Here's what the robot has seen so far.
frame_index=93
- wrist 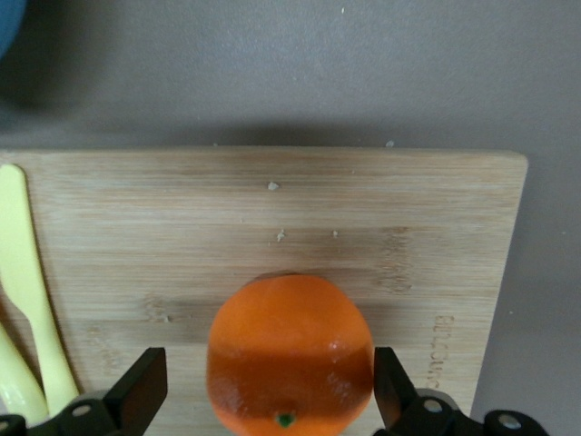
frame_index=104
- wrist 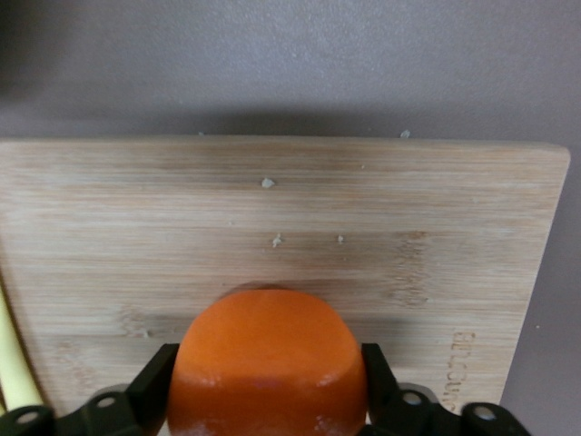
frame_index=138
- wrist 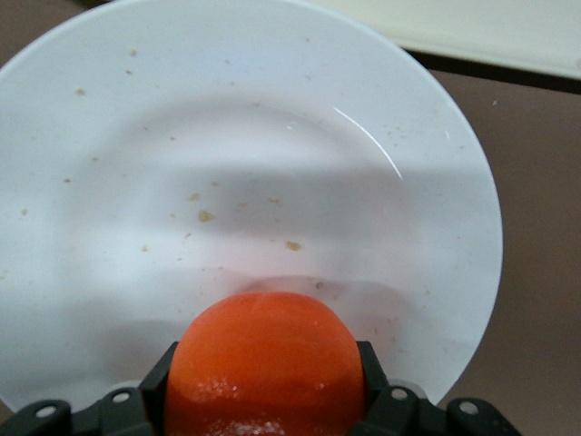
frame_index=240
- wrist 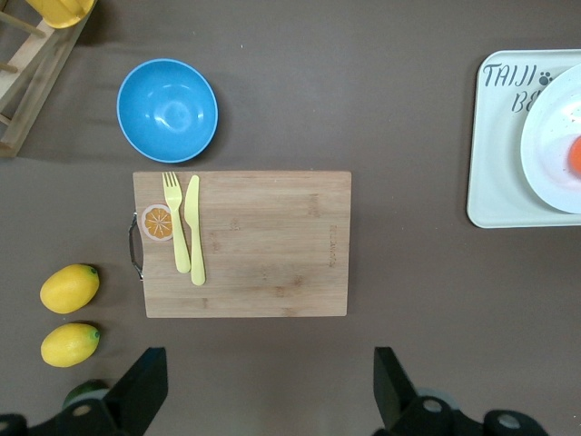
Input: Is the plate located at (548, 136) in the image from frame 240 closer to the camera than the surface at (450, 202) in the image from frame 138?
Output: no
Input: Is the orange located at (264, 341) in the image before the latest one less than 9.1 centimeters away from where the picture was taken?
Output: no
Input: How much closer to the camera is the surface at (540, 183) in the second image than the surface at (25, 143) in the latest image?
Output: 38.9 centimeters
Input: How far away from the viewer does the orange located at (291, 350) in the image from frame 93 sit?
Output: 13.2 centimeters
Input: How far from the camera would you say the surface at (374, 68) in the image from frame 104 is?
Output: 13.4 centimeters
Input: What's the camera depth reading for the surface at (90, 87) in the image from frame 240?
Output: 51.0 centimeters
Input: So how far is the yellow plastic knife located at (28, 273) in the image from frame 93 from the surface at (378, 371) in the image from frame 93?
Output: 17.4 centimeters
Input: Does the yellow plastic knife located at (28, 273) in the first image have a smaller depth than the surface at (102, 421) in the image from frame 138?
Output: no
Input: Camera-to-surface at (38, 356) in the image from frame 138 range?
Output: 16.3 centimeters
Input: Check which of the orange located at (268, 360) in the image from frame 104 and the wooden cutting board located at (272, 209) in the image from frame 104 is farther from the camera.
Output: the wooden cutting board
